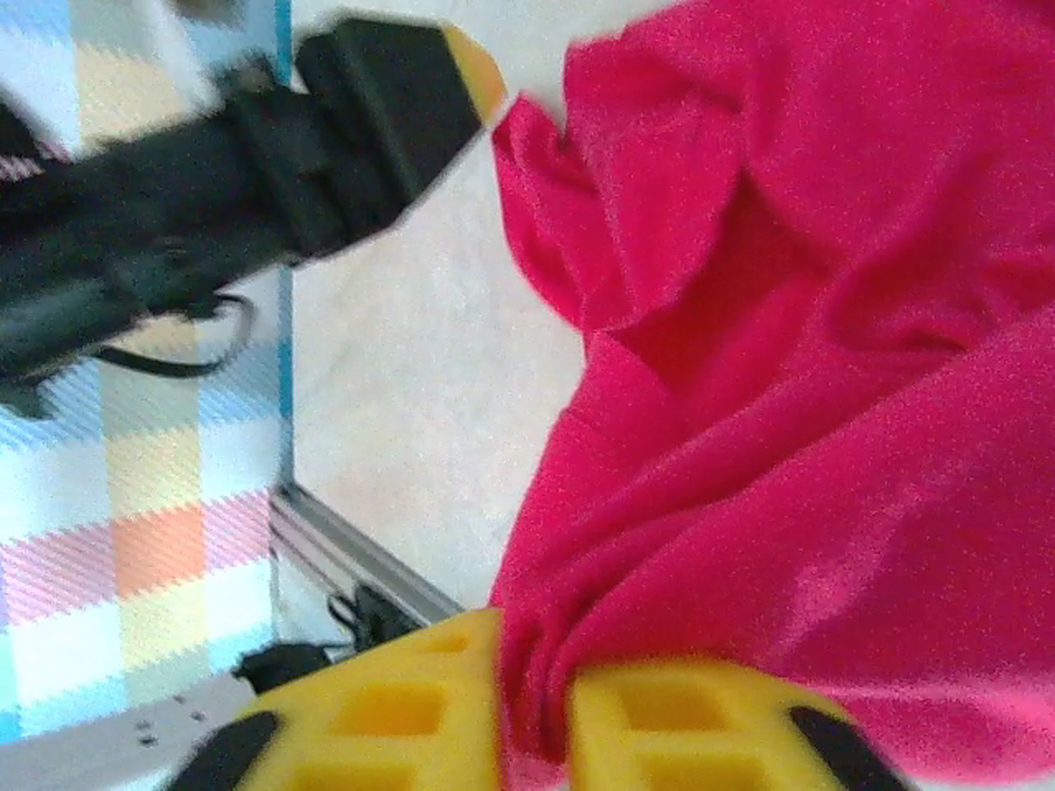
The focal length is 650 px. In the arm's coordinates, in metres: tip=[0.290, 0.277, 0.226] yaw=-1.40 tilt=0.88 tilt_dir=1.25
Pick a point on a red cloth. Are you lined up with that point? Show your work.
Red cloth: at (785, 218)
Spot straight below the gripper: (944, 455)
Offset right in the image ≈ -0.044 m
Offset up in the image ≈ 0.087 m
Image right, in the arm's axes = (cos(yaw), sin(yaw)) = (cos(-1.40), sin(-1.40)) = (0.170, -0.985)
Image up, in the arm's axes = (-sin(yaw), cos(yaw)) = (0.985, 0.170)
Move = offset right * image right + offset up * image up = -0.044 * (0.170, -0.985) + 0.087 * (0.985, 0.170) = (0.078, 0.058) m
Goal = tip + move = (0.290, 0.277) + (0.078, 0.058) = (0.368, 0.335) m
Length of the move = sqrt(0.078^2 + 0.058^2) = 0.097 m
Lined up (within 0.02 m)? 0.097 >= 0.02, so no
